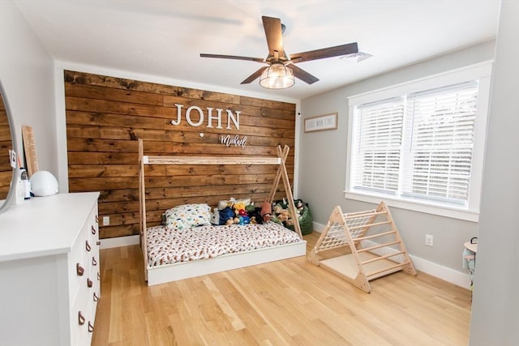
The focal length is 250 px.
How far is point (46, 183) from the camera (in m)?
1.766
